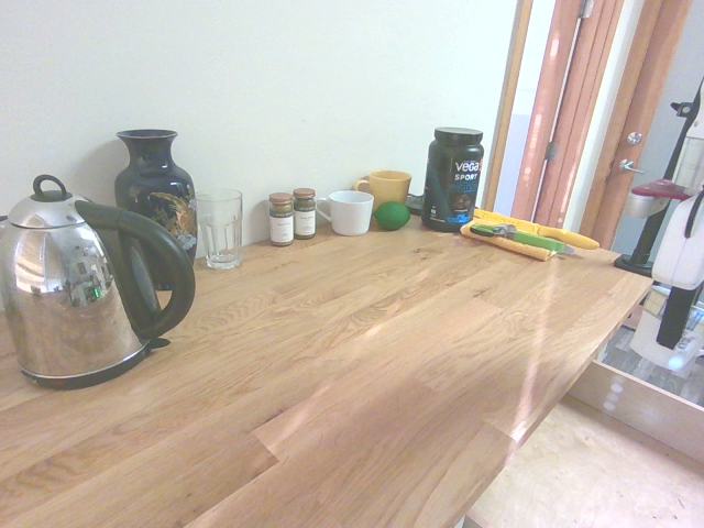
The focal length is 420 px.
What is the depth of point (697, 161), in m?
0.395
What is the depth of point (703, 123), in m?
0.392
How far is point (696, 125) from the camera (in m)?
0.399
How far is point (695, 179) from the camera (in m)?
0.398
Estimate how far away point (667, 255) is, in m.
0.380
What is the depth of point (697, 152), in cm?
39.5
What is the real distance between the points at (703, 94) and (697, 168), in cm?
6.9
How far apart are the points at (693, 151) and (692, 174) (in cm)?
2.1
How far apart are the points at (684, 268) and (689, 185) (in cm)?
9.2
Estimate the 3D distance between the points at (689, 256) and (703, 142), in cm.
11.2
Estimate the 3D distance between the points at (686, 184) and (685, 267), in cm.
9.3
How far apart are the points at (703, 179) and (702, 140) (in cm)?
4.4
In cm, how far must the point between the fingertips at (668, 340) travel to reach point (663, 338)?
1.0
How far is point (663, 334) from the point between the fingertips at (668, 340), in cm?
1.3
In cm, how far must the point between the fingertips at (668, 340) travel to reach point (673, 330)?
2.1
